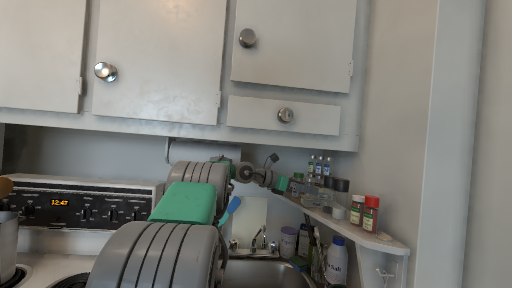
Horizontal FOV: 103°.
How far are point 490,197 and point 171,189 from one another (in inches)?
25.54

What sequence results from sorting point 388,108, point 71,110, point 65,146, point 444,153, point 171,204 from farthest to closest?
point 65,146, point 71,110, point 388,108, point 444,153, point 171,204

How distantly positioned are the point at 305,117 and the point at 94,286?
656 millimetres

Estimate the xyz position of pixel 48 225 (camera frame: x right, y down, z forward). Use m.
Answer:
(-0.821, 0.322, 0.818)

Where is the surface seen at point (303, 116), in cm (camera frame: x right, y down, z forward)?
(16.4, -9.5, 71.3)

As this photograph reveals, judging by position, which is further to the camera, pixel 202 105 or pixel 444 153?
pixel 202 105

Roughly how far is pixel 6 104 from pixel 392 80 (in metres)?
1.178

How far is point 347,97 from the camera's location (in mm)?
743

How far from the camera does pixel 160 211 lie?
0.259m

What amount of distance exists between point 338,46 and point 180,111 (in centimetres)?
58.6

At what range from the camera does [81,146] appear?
0.980m

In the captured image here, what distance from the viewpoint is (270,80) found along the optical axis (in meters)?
0.698

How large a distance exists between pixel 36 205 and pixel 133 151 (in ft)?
1.274

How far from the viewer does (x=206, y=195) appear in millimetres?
297

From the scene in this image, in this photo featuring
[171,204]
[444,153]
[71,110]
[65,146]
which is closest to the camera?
[171,204]

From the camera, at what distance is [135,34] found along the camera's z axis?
670mm

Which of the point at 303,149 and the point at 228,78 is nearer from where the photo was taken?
the point at 228,78

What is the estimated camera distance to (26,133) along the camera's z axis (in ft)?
3.154

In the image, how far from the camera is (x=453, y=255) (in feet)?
1.588

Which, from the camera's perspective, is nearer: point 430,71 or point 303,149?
point 430,71

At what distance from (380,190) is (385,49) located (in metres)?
0.437

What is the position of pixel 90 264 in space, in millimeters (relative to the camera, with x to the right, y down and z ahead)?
(-642, 467, 802)

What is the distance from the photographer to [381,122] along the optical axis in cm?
63.7
